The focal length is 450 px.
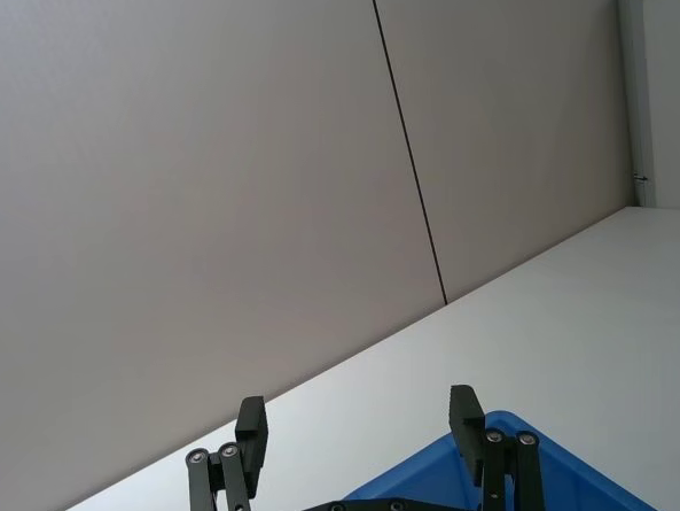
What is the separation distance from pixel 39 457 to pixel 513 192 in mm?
689

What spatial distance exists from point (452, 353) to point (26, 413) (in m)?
0.459

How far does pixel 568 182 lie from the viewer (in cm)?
73.9

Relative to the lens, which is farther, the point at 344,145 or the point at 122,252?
the point at 344,145

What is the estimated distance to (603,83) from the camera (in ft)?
2.404

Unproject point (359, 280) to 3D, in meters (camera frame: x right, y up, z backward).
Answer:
(0.025, -0.033, -0.598)

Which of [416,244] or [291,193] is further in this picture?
[416,244]

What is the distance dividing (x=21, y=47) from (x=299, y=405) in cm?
45.2

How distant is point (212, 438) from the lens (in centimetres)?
51.3

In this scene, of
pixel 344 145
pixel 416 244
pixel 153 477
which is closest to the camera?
pixel 153 477

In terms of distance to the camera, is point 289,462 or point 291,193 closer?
point 289,462

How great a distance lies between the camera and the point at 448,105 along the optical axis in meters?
0.615

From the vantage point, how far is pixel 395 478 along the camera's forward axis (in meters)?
0.299

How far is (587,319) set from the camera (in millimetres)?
533

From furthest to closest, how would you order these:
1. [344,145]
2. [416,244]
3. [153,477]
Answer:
[416,244] → [344,145] → [153,477]

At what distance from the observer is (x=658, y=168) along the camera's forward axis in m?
0.727

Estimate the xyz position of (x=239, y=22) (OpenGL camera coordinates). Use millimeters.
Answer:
(-108, 249, -479)

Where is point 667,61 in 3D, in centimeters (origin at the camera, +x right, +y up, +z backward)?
(47.8, 28.3, -66.0)

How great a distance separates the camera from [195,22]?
1.507ft

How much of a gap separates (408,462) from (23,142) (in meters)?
0.429

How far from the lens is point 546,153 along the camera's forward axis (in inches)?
27.85

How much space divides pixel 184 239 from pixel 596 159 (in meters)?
0.674

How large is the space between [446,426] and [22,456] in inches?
16.65
